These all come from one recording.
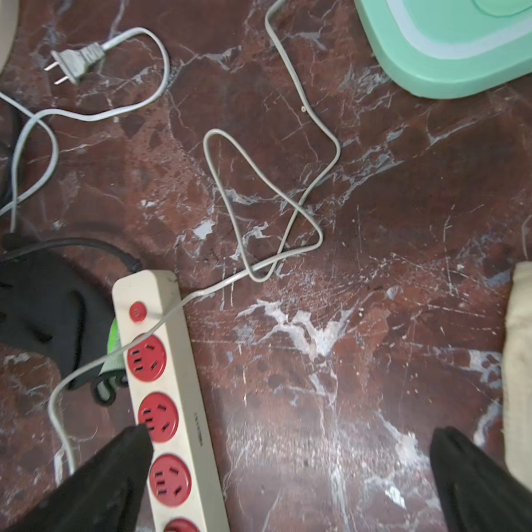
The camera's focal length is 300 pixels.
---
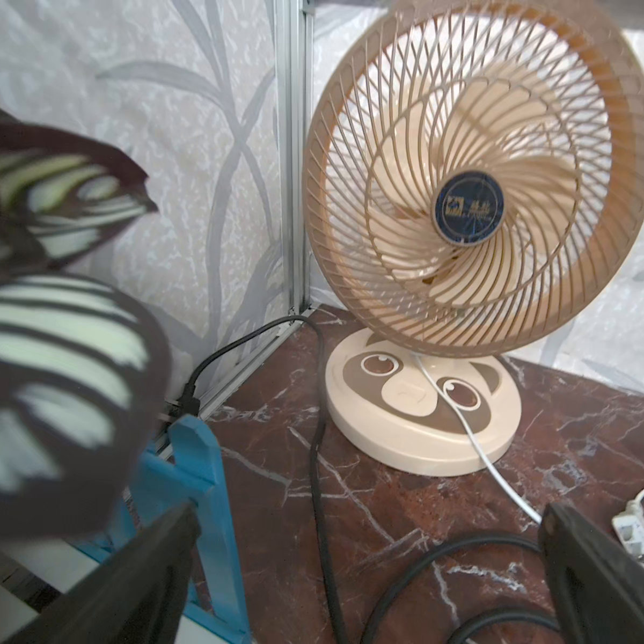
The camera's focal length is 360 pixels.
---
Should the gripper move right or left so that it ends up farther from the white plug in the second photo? left
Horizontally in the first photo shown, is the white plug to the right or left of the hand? left
